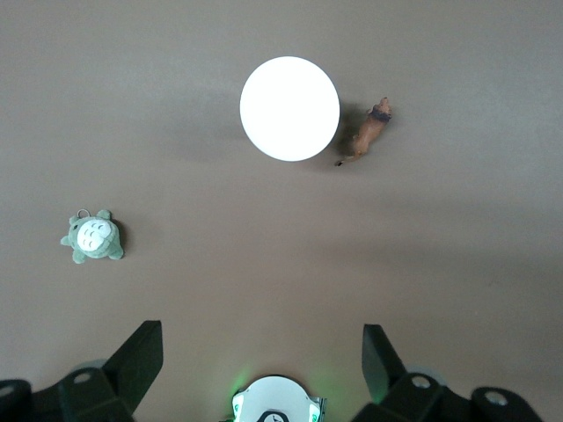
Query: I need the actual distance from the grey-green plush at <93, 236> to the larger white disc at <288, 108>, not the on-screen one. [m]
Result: Just about 0.447 m.
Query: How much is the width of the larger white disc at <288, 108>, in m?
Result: Somewhere near 0.118 m.
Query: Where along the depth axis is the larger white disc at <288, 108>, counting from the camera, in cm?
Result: Around 38.6 cm.
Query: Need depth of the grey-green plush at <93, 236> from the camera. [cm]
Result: Roughly 61.3 cm.
